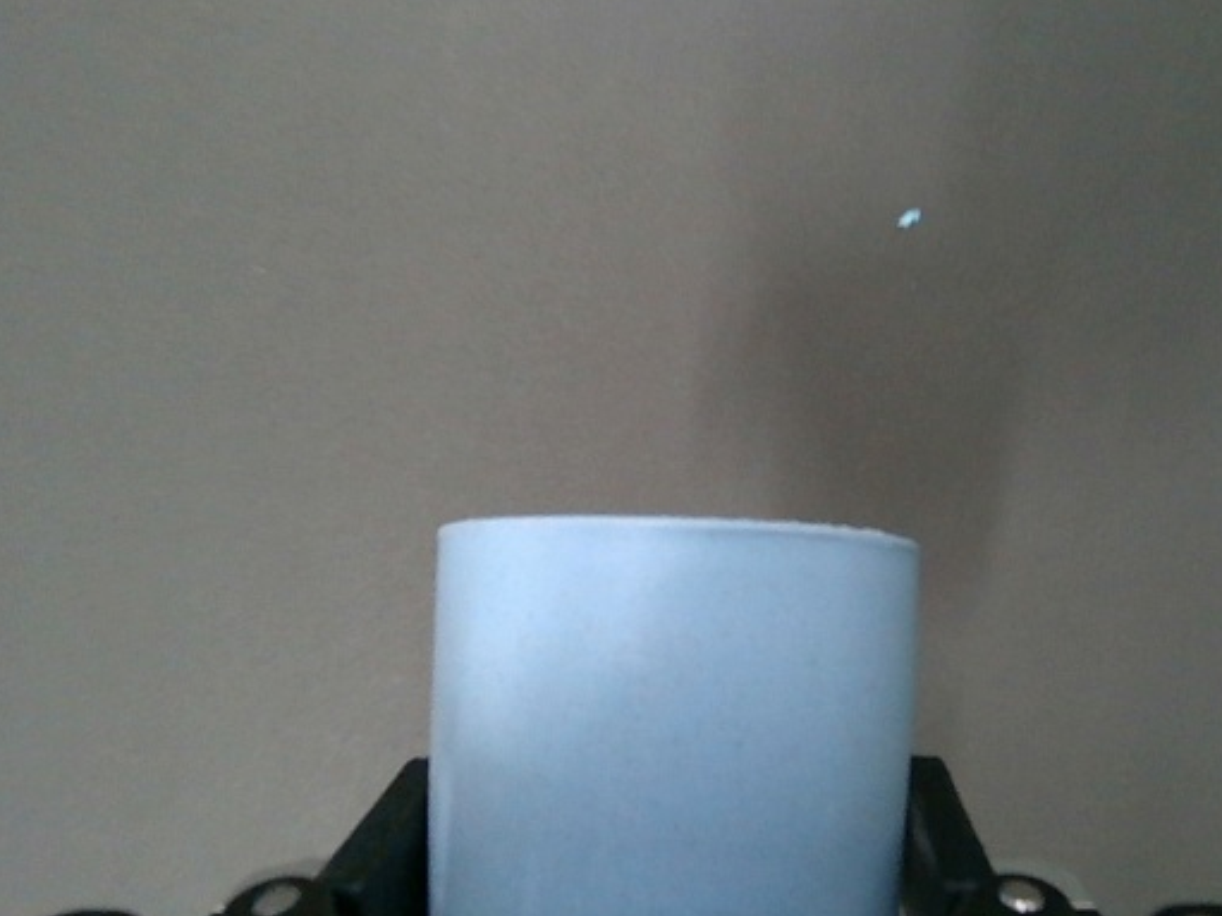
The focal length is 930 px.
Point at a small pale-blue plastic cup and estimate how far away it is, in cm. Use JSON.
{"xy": [673, 701], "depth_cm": 10.4}
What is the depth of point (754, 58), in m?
0.290
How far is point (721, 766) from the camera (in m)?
0.105
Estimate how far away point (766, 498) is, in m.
0.303
